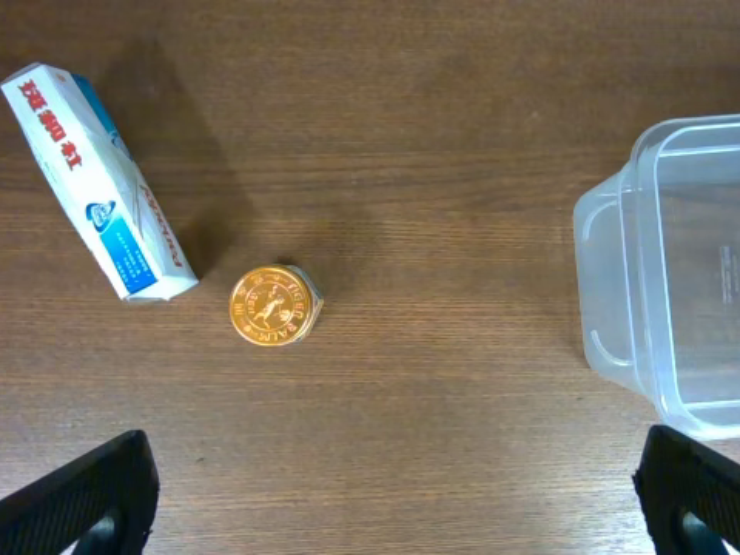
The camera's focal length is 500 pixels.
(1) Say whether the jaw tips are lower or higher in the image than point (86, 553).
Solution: In the image, the jaw tips appear higher than point (86, 553).
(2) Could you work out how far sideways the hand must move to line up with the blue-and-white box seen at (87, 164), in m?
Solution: 0.153 meters left, approximately.
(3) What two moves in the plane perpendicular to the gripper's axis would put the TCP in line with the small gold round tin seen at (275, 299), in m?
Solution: The gripper should go 0.060 meters left and 0.041 meters down.
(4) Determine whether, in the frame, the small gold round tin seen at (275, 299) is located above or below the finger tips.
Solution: In the frame, the small gold round tin seen at (275, 299) is above the finger tips.
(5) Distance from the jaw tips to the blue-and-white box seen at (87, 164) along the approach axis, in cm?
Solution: Still 16.9 centimeters.
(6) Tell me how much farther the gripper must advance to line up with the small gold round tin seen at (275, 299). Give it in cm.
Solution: Around 13.8 centimeters forward.
